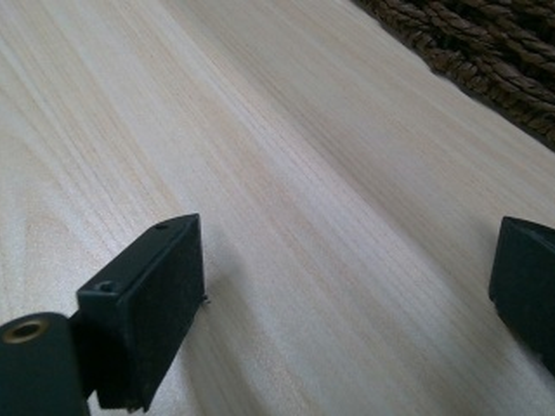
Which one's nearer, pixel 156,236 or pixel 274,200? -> pixel 156,236
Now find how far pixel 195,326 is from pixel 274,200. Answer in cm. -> 4.2 centimetres
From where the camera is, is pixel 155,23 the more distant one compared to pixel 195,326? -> yes
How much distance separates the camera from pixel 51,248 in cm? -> 11.2 centimetres
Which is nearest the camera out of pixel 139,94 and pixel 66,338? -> pixel 66,338
